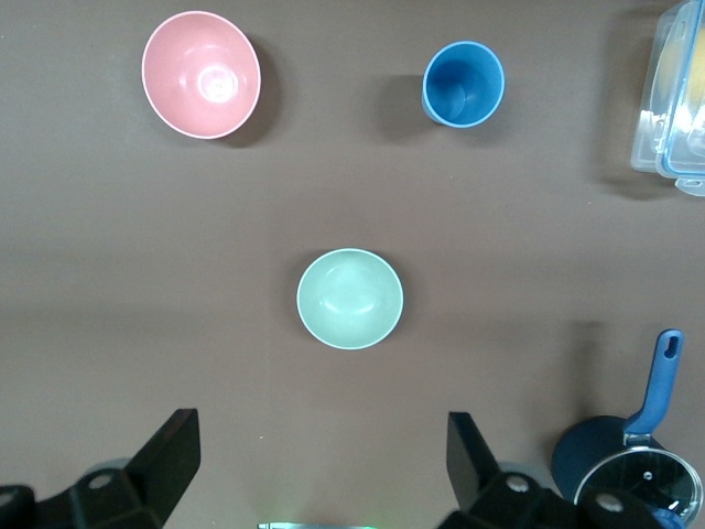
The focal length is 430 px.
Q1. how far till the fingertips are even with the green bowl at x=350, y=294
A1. 42.5 centimeters.

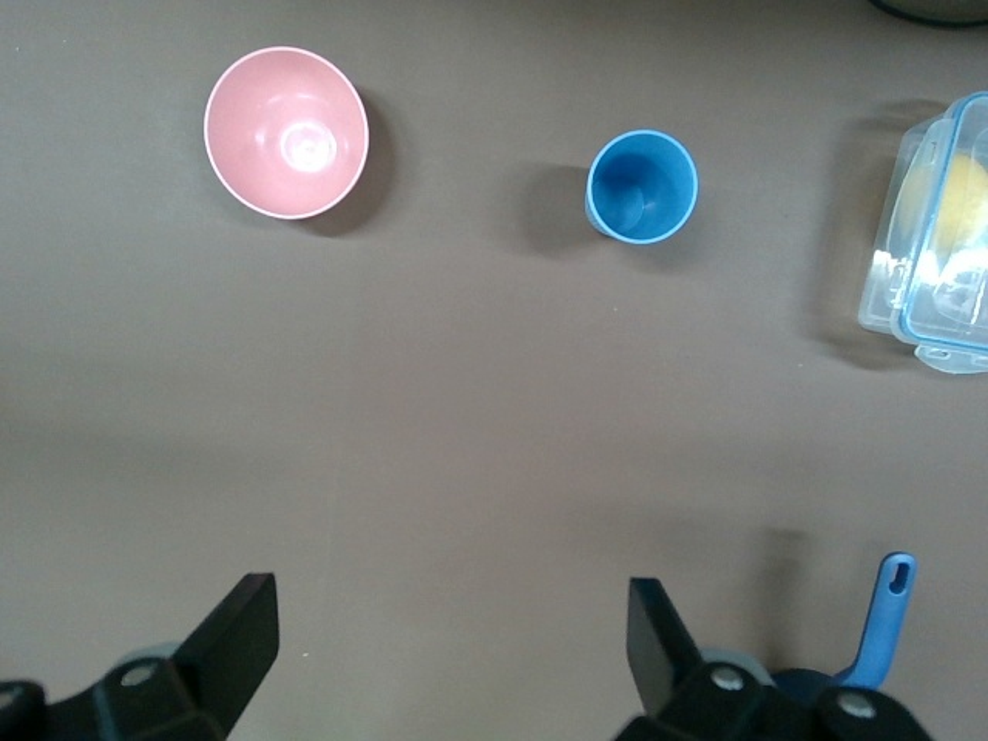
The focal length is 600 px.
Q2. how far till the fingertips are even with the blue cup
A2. 38.5 centimeters.

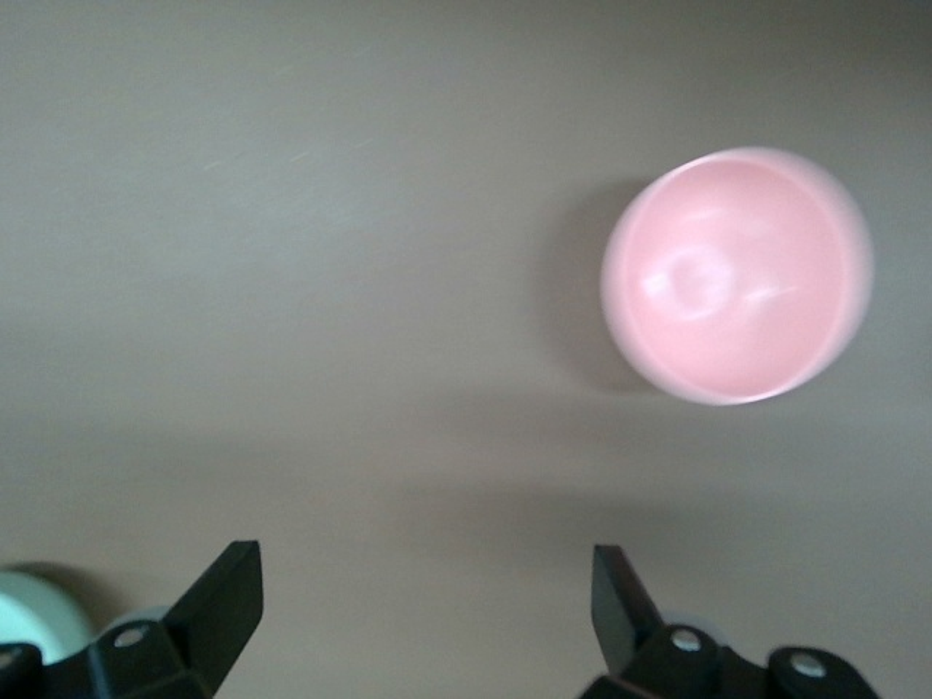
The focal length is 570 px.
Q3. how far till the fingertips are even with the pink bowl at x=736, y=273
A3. 19.4 centimeters.

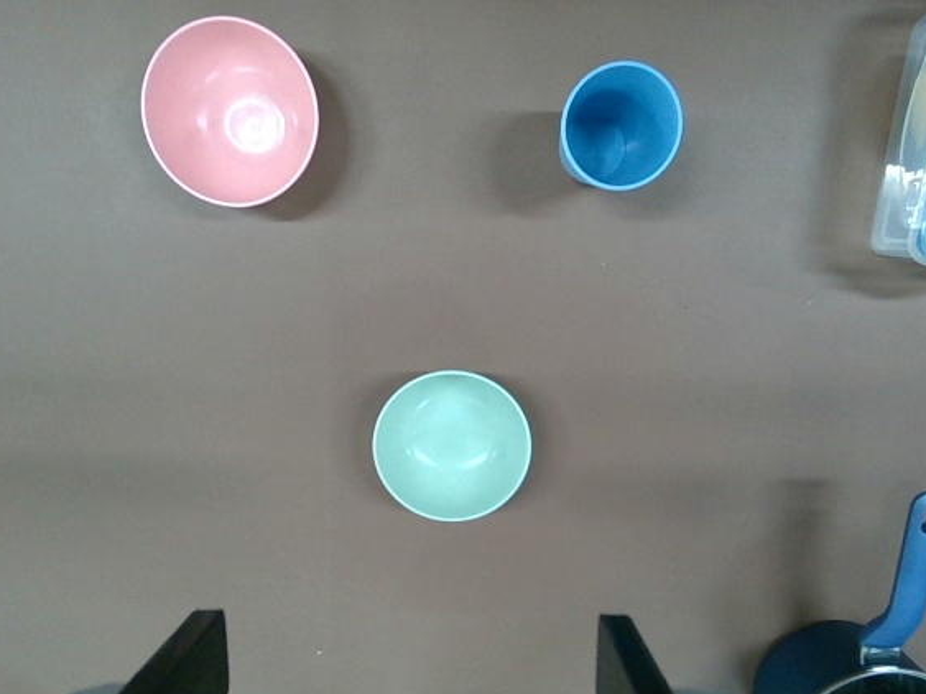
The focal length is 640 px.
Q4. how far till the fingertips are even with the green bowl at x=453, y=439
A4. 42.5 centimeters.

